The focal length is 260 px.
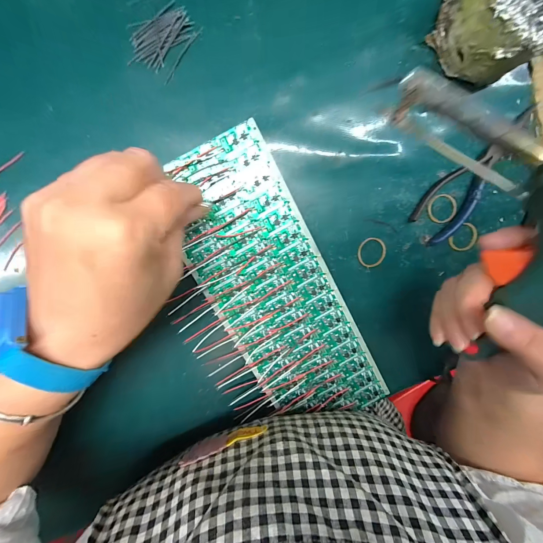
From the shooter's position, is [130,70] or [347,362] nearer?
[130,70]

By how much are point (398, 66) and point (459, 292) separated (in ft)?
0.69

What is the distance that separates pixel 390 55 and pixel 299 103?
0.09 metres

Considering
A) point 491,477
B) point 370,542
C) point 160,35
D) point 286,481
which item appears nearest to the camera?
point 370,542

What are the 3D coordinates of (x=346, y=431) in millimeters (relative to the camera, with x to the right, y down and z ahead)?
(62, 133, 216)

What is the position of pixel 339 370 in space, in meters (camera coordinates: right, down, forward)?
(0.071, 0.104, 0.273)

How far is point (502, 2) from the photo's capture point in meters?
0.18

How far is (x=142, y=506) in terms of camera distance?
7.17 inches

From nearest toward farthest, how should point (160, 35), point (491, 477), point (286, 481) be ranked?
point (286, 481), point (160, 35), point (491, 477)

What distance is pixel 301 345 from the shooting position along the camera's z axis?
0.26 metres

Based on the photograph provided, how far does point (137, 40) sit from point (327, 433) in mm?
355

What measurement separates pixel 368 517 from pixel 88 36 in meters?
0.40

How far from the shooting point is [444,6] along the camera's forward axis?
8.84 inches

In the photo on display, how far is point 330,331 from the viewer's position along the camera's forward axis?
26.5 centimetres

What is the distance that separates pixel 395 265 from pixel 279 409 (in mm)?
195

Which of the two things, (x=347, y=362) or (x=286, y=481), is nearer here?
(x=286, y=481)

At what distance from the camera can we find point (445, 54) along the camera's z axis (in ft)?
0.77

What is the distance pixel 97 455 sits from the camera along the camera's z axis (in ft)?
0.92

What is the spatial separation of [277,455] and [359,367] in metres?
0.13

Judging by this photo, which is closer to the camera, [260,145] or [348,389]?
[260,145]

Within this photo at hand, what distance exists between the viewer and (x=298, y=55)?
0.23 meters

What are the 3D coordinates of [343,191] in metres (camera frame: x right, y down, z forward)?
(0.070, -0.077, 0.251)

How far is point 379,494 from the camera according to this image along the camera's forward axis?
176mm
